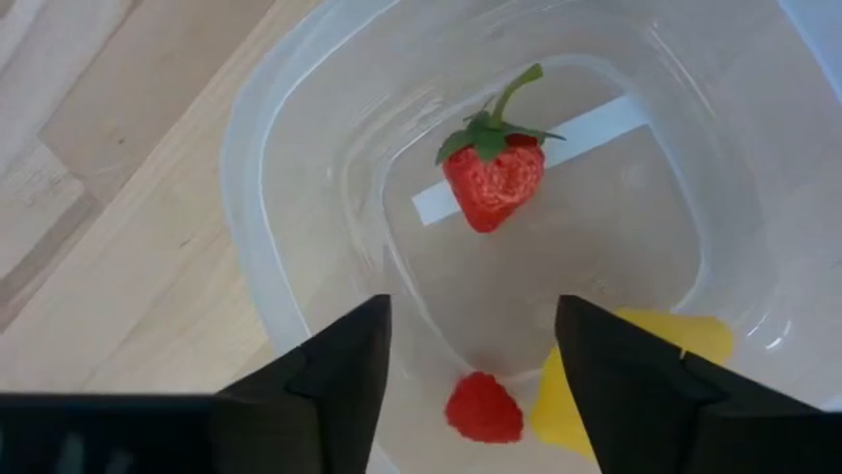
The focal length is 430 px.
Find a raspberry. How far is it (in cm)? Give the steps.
Pixel: (483, 407)
Edges: (456, 385), (512, 442)
Span in pixels = sqrt((512 - 456)^2 + (442 - 385)^2) = 80 px
Real span: about 2.9 cm
Depth = focal length * real span / span in pixels = 430 * 2.9 / 80 = 15.6 cm
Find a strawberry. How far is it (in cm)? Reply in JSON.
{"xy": [491, 178], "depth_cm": 13.0}
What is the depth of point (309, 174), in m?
0.175
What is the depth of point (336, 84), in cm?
17.1
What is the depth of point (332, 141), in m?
0.172
